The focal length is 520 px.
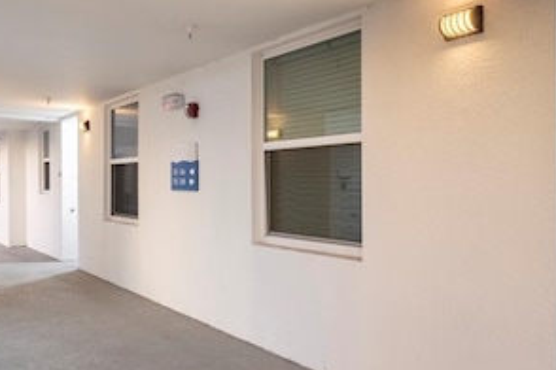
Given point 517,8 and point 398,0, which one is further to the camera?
point 398,0

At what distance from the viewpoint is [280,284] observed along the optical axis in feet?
13.0

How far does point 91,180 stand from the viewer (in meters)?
7.94

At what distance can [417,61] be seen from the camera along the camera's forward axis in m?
2.76

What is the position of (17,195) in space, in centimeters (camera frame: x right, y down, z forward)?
(-507, 22, 1213)

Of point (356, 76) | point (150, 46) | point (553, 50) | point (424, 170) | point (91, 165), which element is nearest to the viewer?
point (553, 50)

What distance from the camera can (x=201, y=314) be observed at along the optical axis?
5.11m

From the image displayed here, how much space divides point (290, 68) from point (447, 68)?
1.68m

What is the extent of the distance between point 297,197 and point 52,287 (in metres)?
4.44

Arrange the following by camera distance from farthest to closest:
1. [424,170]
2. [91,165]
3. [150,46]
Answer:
[91,165] > [150,46] > [424,170]

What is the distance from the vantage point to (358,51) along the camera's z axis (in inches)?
134

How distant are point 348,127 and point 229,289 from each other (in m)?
1.94

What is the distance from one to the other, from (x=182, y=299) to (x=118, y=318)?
1.96 feet

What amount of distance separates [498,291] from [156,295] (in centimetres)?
441

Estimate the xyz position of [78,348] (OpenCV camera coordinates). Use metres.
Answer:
(-1.50, 1.29, 4.57)

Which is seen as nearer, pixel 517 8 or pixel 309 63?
pixel 517 8

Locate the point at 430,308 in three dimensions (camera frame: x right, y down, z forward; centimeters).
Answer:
(82, 67, 268)

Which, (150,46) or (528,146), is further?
(150,46)

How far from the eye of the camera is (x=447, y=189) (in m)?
2.57

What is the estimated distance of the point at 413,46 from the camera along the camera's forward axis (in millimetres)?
2783

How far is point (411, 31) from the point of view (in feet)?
9.17

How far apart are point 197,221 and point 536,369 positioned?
11.7ft

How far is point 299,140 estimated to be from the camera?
3882mm
